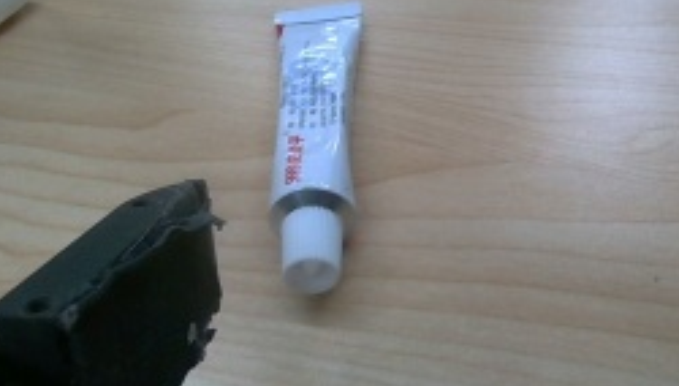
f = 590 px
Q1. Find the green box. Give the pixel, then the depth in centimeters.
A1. The camera can't see the green box from here.

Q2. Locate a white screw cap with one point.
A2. <310, 251>

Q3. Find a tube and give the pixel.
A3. <316, 126>

